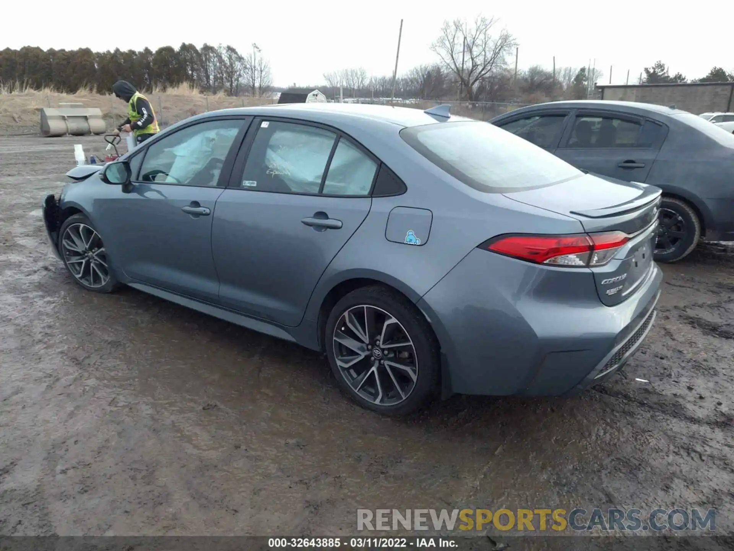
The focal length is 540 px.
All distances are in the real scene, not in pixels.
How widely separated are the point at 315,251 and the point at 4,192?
31.3ft

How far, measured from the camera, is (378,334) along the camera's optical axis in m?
2.97

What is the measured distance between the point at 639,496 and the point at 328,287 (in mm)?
1821

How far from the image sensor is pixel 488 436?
114 inches

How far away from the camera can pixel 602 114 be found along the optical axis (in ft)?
20.1

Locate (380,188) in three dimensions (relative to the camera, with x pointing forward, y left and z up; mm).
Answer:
(2928, -75, 471)

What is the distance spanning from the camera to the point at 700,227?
554 cm

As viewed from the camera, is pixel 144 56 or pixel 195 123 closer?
pixel 195 123

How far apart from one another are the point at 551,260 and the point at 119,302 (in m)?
3.69

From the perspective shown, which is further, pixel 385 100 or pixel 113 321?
pixel 385 100

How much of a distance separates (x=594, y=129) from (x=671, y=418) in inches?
161

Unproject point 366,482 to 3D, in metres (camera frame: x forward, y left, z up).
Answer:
(2.55, 0.00, -0.97)

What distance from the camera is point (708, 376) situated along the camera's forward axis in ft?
11.5

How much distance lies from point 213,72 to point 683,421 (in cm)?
5423

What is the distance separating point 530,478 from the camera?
258cm

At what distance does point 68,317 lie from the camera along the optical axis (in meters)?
4.35

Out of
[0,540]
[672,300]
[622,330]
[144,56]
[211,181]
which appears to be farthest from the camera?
[144,56]

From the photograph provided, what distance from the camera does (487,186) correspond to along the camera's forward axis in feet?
9.07

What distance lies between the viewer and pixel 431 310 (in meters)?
2.68

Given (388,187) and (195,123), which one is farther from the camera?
(195,123)

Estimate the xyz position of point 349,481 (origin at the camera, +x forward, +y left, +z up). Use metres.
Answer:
(2.55, 0.08, -0.97)

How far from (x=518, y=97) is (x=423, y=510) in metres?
57.8

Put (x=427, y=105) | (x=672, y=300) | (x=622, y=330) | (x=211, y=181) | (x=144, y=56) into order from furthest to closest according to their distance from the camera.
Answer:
(x=144, y=56) → (x=427, y=105) → (x=672, y=300) → (x=211, y=181) → (x=622, y=330)
